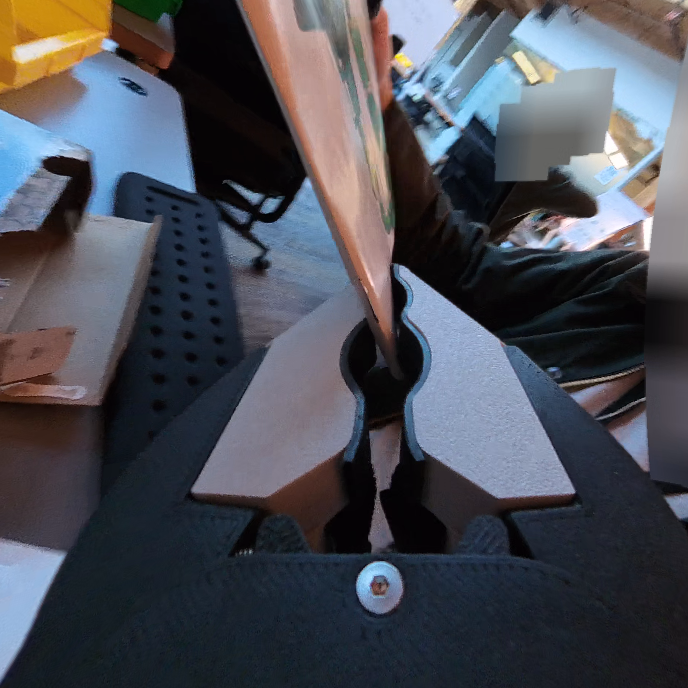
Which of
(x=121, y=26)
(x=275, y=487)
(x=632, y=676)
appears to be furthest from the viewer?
(x=121, y=26)

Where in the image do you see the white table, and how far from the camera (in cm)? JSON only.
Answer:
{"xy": [120, 118], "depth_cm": 50.3}

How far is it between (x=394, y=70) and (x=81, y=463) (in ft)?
14.60

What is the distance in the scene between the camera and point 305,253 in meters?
1.98

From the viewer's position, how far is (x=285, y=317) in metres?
1.60

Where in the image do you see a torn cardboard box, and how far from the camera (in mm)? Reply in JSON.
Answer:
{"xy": [16, 268], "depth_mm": 301}

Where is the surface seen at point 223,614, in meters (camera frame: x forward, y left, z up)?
(0.053, 0.013, -0.032)

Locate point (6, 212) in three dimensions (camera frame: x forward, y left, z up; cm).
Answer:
(24.8, 18.7, 7.7)

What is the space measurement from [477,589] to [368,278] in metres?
0.06

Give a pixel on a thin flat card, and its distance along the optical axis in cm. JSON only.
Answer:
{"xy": [296, 9], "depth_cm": 6.2}

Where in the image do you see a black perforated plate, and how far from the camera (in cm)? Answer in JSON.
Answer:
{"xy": [182, 294], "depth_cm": 36.2}

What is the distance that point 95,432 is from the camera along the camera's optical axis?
0.28 meters

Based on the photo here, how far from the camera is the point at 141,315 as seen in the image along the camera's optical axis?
0.33 m

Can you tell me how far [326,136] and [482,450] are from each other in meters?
0.06

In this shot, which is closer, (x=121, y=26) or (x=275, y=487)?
(x=275, y=487)

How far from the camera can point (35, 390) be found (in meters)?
0.26

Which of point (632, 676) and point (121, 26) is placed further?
point (121, 26)

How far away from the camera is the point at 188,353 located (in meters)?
0.33

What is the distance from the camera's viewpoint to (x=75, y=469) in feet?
0.86

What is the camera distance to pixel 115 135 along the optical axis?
47.6 centimetres
